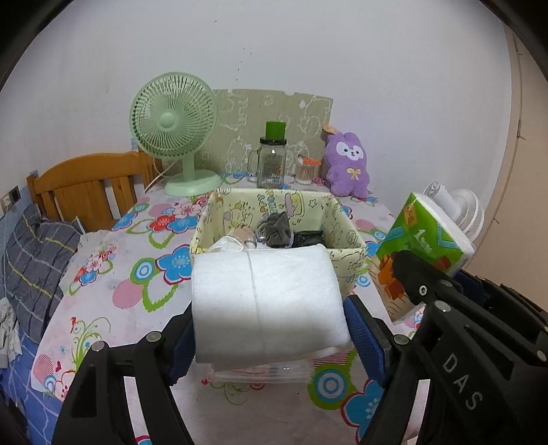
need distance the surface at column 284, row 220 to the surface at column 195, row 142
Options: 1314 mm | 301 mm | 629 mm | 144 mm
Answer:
301 mm
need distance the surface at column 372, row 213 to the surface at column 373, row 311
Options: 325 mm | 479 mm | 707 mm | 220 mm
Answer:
325 mm
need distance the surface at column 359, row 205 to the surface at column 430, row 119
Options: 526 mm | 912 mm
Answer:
526 mm
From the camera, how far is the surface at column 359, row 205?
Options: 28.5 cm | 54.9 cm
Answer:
54.9 cm
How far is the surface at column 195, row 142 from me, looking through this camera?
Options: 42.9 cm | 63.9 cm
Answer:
42.9 cm
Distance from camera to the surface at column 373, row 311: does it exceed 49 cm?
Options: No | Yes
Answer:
No
